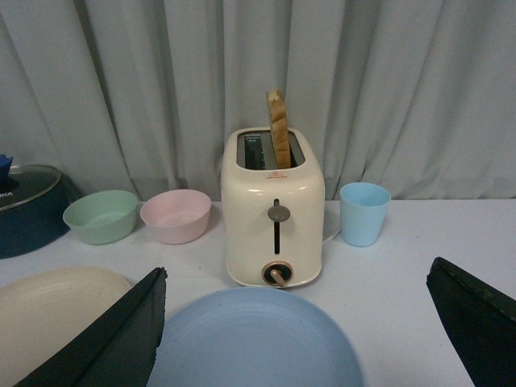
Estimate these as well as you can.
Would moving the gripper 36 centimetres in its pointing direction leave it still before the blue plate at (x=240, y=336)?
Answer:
nope
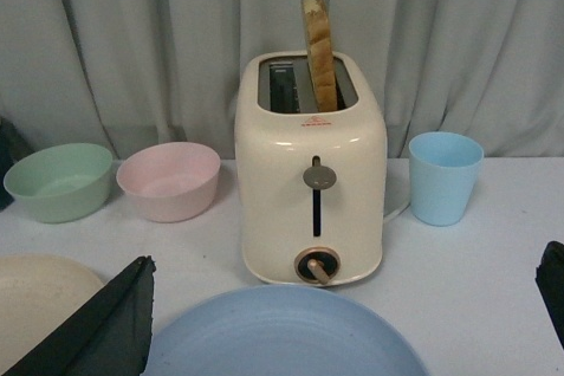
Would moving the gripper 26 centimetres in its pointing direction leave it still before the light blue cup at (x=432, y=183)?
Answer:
yep
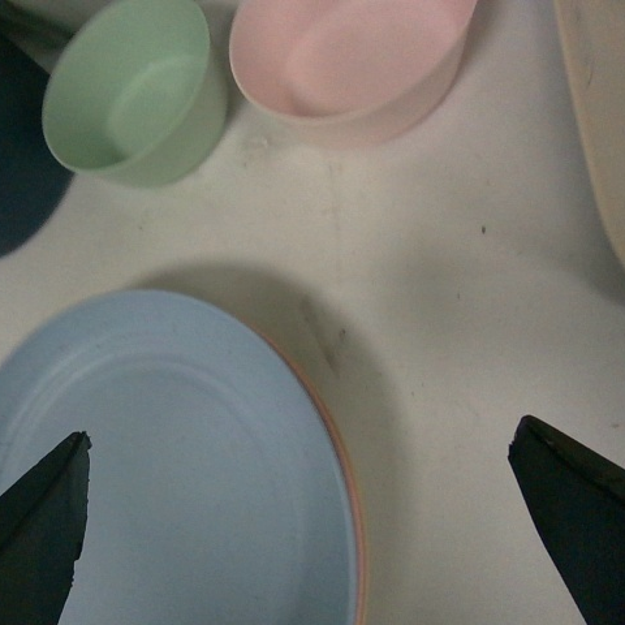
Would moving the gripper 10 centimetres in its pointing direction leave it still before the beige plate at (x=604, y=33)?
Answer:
yep
